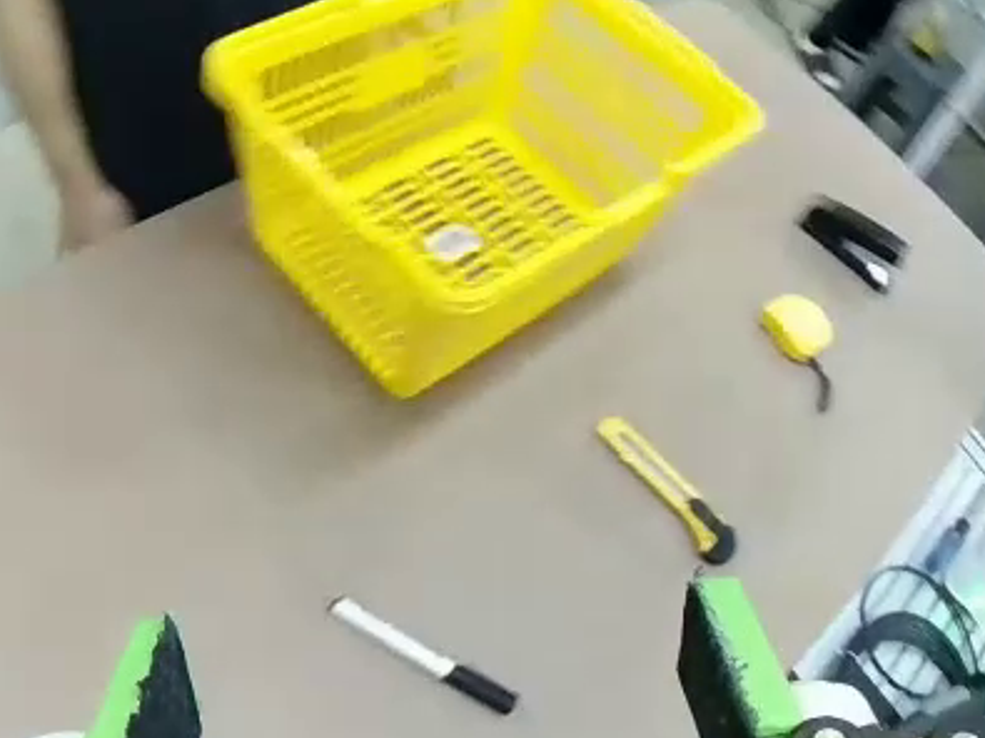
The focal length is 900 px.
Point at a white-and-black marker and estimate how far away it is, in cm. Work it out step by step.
Location: (492, 694)
Endpoints: (331, 602), (513, 707)
Apparent size = √((513 − 331)² + (707 − 602)²) = 210 px
Physical size ≈ 13.9 cm
Depth = focal length × physical size / apparent size = 900 × 13.9 / 210 = 59.6 cm
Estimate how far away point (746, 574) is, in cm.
64.3
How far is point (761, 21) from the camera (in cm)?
276.1
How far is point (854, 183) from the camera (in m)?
0.933
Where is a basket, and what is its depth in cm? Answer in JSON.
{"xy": [465, 138], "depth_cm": 82.4}
